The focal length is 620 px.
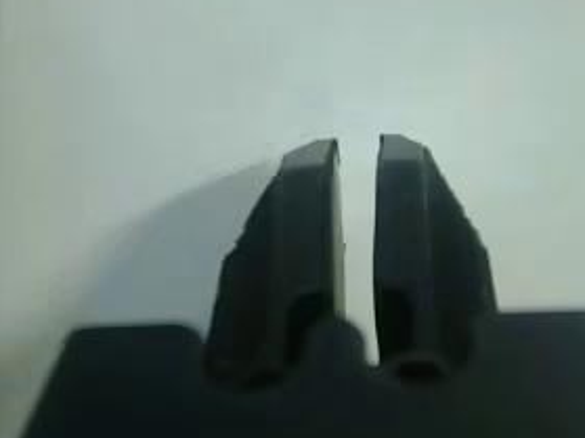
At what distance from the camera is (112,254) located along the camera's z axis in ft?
0.404

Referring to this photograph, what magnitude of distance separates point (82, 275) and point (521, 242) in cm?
10.4

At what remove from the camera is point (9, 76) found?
0.119m

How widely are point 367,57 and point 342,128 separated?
0.019 meters

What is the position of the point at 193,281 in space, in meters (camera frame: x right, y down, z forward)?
(-0.019, 0.012, 0.128)

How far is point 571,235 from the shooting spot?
0.531 ft

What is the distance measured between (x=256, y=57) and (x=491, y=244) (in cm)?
7.3

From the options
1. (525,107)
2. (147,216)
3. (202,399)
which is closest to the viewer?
(202,399)

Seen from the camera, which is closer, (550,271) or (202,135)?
(202,135)

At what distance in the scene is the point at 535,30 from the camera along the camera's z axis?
160 millimetres

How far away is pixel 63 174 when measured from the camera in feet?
0.397

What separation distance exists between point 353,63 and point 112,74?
0.053 m

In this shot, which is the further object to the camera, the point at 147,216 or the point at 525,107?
the point at 525,107

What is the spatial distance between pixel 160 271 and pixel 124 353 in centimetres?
6.3

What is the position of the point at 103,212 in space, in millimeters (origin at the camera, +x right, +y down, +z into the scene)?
(-36, -1, 123)

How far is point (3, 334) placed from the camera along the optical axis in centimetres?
11.7

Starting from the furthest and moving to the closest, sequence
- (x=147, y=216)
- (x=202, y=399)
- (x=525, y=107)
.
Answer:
(x=525, y=107), (x=147, y=216), (x=202, y=399)

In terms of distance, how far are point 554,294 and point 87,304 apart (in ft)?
0.371

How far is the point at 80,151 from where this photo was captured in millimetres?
122

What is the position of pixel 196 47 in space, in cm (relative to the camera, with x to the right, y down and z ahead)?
(-2.0, -3.6, 13.0)

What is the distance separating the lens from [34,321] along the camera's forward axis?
0.119 metres

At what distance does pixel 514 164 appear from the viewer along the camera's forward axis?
6.16 inches
